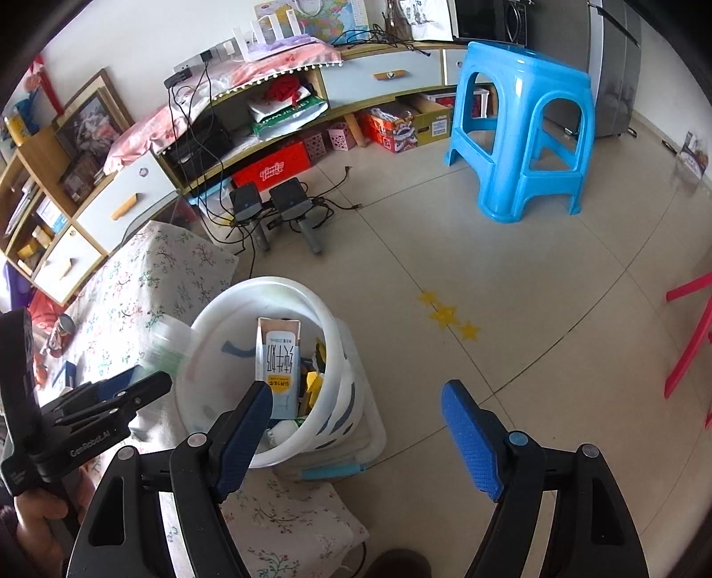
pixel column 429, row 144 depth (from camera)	0.876 m
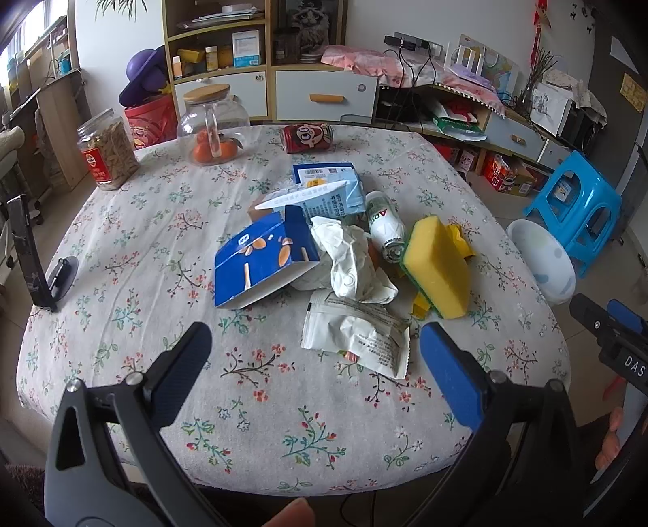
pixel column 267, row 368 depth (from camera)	0.189 m
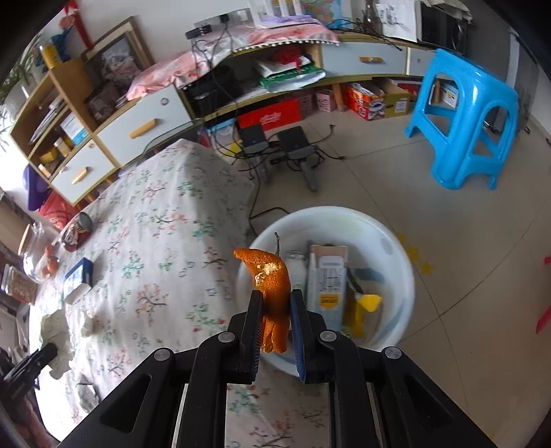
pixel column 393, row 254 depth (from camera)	0.206 m
